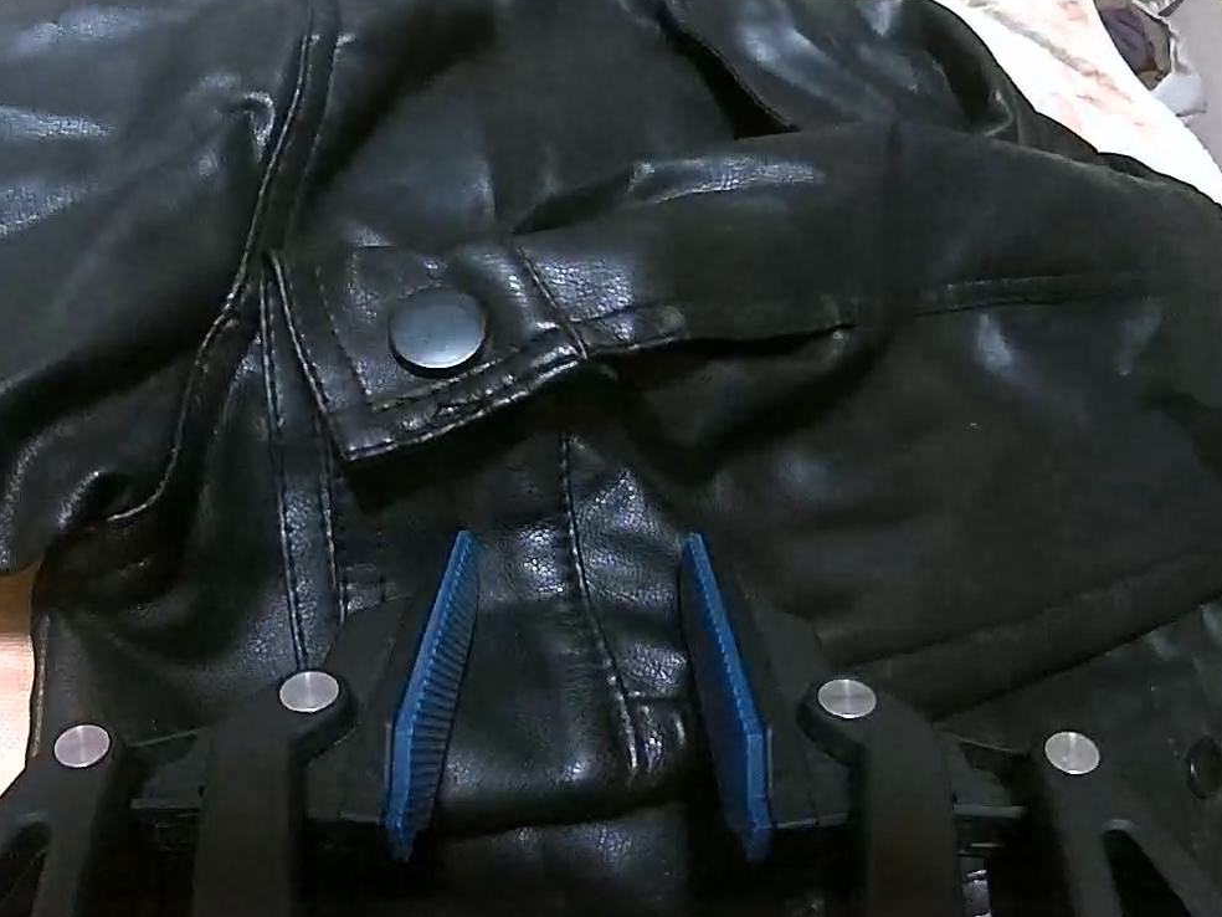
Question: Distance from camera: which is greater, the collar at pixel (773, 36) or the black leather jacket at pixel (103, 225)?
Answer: the collar

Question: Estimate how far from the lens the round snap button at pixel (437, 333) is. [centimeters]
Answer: around 12.2 cm

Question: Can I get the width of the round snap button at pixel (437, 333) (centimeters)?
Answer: around 1.5 cm

